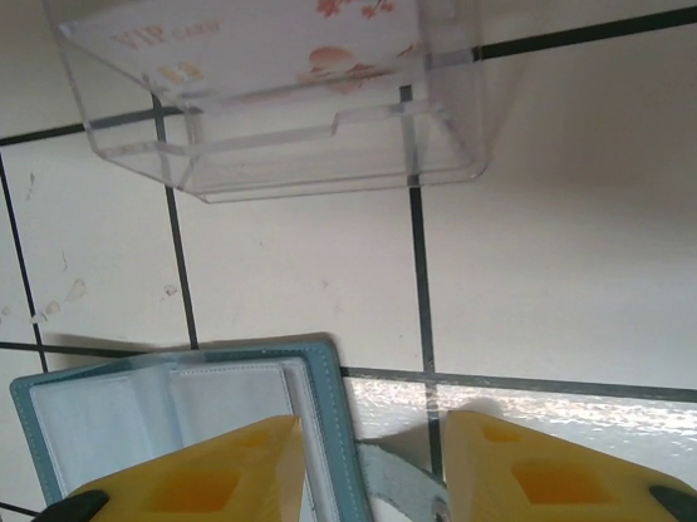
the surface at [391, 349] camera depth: 17 centimetres
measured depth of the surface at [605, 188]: 13 centimetres
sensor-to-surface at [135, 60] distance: 14 centimetres
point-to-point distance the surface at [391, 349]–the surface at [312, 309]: 3 centimetres
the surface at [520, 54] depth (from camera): 14 centimetres
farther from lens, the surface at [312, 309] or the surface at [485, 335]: the surface at [312, 309]
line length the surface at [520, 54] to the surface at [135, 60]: 11 centimetres
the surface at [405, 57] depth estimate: 13 centimetres
